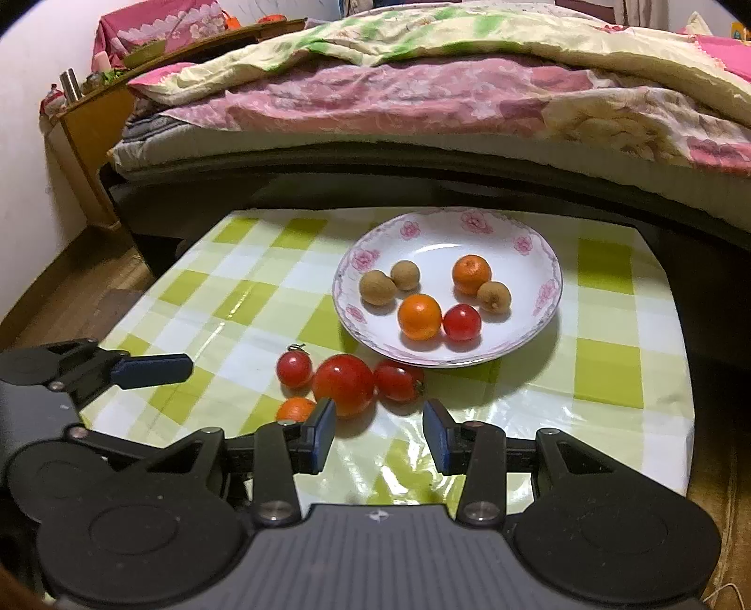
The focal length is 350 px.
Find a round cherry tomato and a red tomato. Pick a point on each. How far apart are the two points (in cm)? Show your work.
Round cherry tomato: pixel (345, 380), depth ≈ 21.5 cm
Red tomato: pixel (400, 382), depth ≈ 22.0 cm
Difference in the image plane ≈ 3.4 cm
Depth difference = 22.0 - 21.5 = 0.5 cm
Distance = √(difference in the image plane² + depth difference²) = √(3.4² + 0.5²) = 3.4 cm
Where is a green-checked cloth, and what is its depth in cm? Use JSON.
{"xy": [603, 376], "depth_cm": 20.9}
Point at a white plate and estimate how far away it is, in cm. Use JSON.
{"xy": [431, 238], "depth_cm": 32.4}
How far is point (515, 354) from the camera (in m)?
0.240
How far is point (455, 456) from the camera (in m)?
0.095
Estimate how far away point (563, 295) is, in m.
0.263
